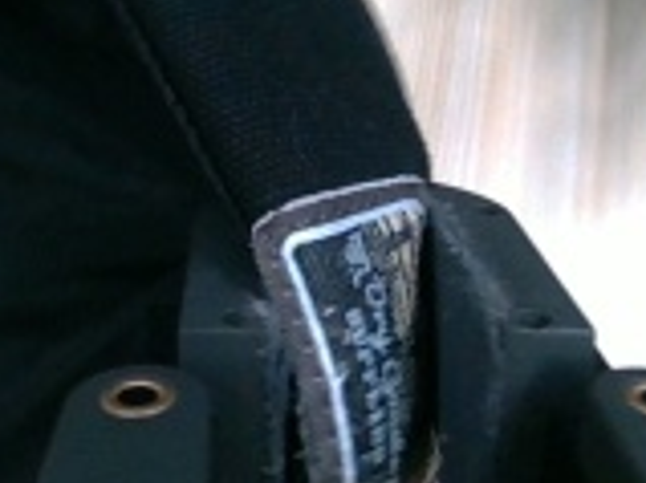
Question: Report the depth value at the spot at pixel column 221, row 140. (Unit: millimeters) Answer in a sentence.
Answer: Seen from the camera, the spot at pixel column 221, row 140 lies at a depth of 85 mm.

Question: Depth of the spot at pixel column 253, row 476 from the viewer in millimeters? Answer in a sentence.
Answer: The spot at pixel column 253, row 476 lies at roughly 81 mm from the camera.

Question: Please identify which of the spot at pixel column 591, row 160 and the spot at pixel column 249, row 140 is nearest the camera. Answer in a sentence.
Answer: Of the spot at pixel column 591, row 160 and the spot at pixel column 249, row 140, the camera is closer to the spot at pixel column 249, row 140.

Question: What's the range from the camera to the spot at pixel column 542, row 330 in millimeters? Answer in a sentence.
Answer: The spot at pixel column 542, row 330 is at a depth of 78 mm.

